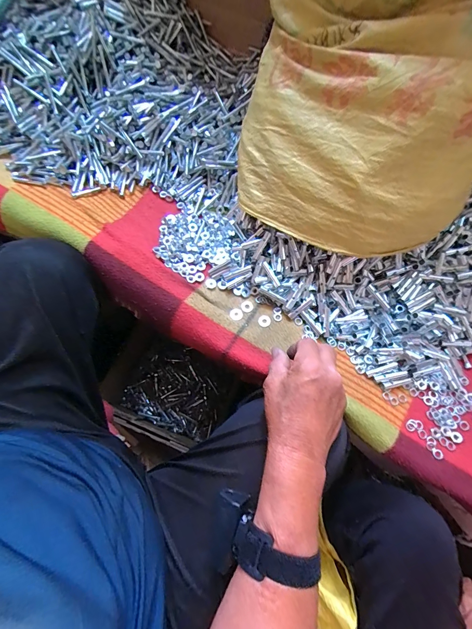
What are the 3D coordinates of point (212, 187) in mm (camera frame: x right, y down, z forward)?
(-41, -219, 521)

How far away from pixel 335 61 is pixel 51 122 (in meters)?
0.455

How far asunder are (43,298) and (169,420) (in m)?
0.432

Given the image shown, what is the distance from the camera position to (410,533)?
0.348 metres

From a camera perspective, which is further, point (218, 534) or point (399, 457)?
point (399, 457)

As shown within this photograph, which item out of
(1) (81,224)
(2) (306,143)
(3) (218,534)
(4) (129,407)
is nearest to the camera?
(3) (218,534)

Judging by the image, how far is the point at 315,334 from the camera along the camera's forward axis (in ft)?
1.485

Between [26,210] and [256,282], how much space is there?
1.291 feet

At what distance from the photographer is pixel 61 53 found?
1.644 feet

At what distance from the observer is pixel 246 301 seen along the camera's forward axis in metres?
0.468

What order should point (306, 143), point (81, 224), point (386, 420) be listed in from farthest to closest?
point (81, 224) → point (386, 420) → point (306, 143)

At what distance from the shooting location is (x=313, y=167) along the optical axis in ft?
1.218

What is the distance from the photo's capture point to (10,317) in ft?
1.305

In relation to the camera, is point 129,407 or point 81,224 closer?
point 81,224

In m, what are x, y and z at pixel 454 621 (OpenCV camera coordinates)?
(0.227, 0.320, 0.315)

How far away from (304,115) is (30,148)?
0.457 m

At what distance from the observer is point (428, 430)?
1.354 feet

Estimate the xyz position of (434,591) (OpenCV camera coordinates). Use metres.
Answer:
(0.212, 0.296, 0.322)

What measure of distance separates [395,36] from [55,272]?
496 millimetres

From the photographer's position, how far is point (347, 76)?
1.088 ft

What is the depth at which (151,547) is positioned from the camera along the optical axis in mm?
316

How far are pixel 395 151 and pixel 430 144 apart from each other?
3.3 centimetres

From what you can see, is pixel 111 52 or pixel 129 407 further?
pixel 129 407
